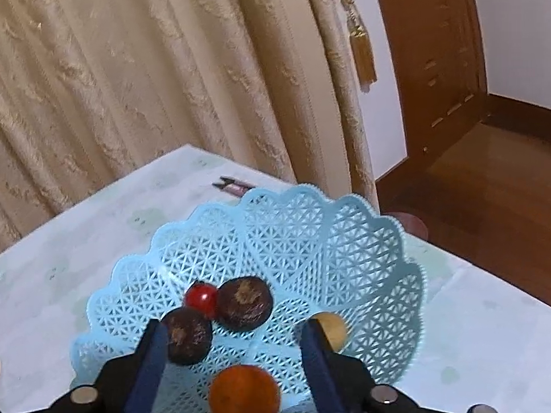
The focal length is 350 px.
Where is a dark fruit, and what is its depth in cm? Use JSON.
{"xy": [188, 326], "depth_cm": 22.3}
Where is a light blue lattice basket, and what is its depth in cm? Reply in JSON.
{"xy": [324, 254], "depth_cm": 24.1}
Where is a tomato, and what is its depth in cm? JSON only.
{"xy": [201, 295], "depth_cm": 24.6}
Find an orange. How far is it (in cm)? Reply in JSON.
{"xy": [245, 398], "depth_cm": 16.5}
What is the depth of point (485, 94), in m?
1.651
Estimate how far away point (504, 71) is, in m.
1.448
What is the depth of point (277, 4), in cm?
69.7
